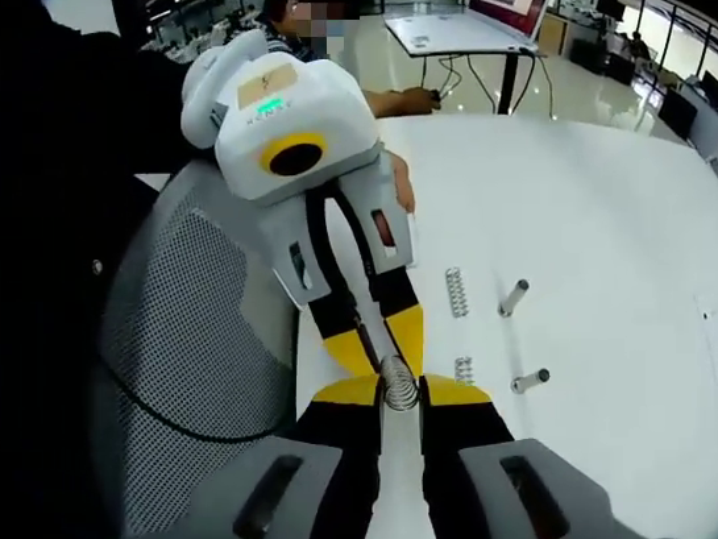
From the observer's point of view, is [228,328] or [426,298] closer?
[228,328]

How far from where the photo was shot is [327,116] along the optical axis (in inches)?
3.39

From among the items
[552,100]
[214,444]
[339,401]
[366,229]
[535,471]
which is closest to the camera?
[535,471]

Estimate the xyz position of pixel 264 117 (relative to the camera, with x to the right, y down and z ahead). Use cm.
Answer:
(-3.4, -5.2, 8.3)

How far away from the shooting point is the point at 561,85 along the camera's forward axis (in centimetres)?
195.8

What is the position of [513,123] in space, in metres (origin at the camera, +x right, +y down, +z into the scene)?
(0.298, -0.290, 0.434)

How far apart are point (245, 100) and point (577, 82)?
3976mm

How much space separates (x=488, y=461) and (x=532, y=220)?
13.64 inches

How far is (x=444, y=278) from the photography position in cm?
29.3

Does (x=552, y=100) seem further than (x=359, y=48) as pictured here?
No

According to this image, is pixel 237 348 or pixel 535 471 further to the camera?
pixel 237 348

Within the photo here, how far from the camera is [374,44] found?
262.0cm

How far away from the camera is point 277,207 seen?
0.15 metres

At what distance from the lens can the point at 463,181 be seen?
367 mm

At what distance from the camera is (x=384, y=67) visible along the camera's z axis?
7.485 ft

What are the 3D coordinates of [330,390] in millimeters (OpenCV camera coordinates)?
(-12, 45, 97)

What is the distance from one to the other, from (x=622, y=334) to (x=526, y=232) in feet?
0.60

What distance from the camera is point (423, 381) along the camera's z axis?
0.11 m

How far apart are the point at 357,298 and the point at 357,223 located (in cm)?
15.8

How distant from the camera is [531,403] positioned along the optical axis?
20.5 cm

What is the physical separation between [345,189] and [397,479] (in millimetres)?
238

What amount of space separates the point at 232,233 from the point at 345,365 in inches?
7.62

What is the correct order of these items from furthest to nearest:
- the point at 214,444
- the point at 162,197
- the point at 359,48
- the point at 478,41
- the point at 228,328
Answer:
the point at 359,48, the point at 478,41, the point at 228,328, the point at 162,197, the point at 214,444
